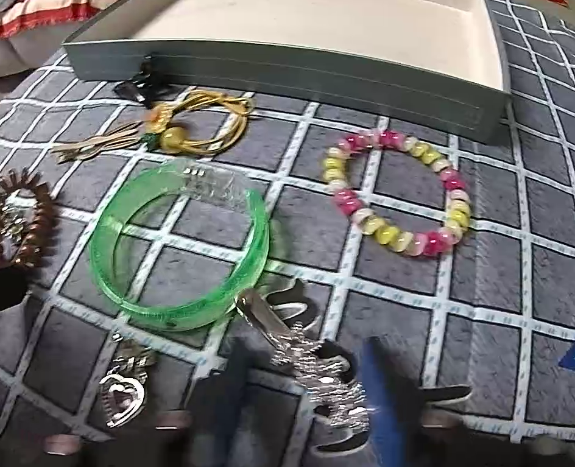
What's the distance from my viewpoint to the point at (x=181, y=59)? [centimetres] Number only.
20.2
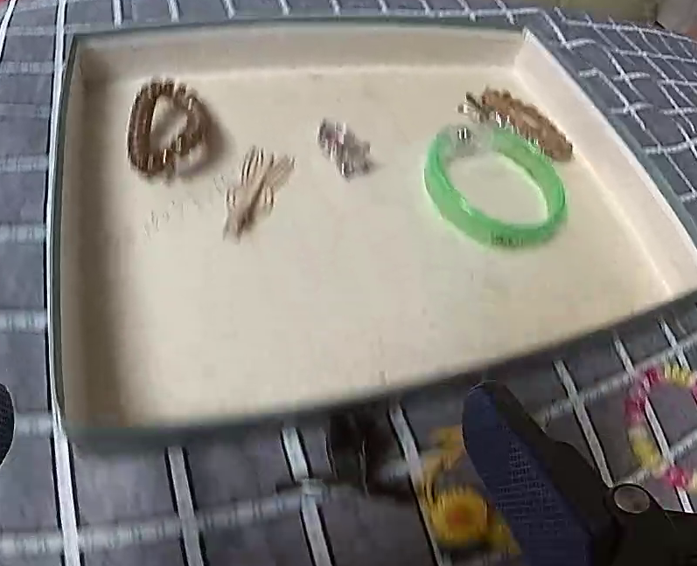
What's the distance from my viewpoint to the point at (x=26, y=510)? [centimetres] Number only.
14.2
